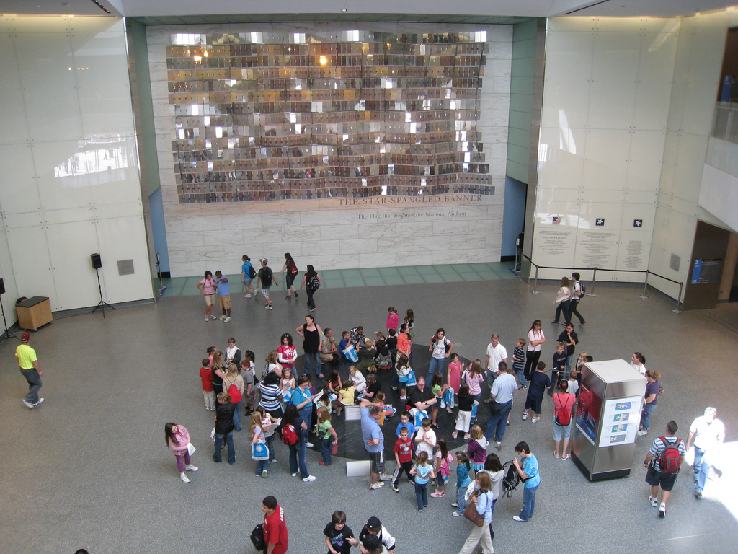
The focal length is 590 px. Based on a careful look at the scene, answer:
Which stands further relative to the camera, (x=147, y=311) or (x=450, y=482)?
(x=147, y=311)

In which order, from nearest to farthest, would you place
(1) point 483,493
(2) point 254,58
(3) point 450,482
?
(1) point 483,493 → (3) point 450,482 → (2) point 254,58

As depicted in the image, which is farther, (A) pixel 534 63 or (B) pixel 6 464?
(A) pixel 534 63

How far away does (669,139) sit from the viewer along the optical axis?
14.9 m

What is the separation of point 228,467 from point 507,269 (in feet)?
36.6

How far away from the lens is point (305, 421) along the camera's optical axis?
890cm

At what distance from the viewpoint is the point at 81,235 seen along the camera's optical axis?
1406 centimetres

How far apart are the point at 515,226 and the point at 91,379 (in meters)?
12.3

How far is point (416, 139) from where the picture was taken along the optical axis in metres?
16.5

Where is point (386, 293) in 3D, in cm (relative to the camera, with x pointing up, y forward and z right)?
(-45, 1562, 47)

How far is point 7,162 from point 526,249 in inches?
507

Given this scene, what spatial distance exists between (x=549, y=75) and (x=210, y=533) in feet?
42.6

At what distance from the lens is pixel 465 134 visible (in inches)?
661

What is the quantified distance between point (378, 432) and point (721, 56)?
37.4 feet

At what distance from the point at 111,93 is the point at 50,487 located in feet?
29.5

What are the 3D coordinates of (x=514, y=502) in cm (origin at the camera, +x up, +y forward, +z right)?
(-308, 811, 200)

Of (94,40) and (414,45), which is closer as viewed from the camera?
(94,40)

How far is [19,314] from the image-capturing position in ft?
43.8

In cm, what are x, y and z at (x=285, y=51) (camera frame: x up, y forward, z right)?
(586, 1541, -216)

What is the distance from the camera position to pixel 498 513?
790cm

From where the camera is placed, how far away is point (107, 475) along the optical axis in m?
8.67

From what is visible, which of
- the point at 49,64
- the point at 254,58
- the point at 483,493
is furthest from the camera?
the point at 254,58

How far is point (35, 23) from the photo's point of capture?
12.7m
